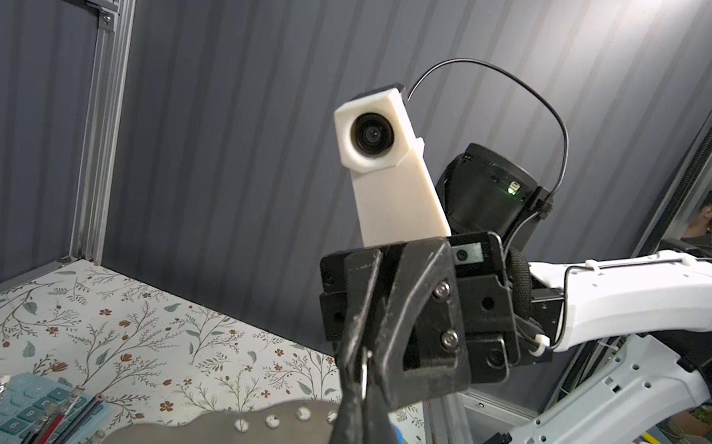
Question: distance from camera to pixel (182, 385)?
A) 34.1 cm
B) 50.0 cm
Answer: B) 50.0 cm

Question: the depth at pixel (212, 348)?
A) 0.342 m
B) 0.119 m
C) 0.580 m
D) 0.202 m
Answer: C) 0.580 m

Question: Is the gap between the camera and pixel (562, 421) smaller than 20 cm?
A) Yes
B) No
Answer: B) No

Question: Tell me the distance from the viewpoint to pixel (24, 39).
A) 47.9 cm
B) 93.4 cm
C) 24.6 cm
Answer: A) 47.9 cm

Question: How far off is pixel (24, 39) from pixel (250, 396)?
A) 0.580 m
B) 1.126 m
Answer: A) 0.580 m

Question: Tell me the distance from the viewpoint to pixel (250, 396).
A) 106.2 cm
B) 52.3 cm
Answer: B) 52.3 cm

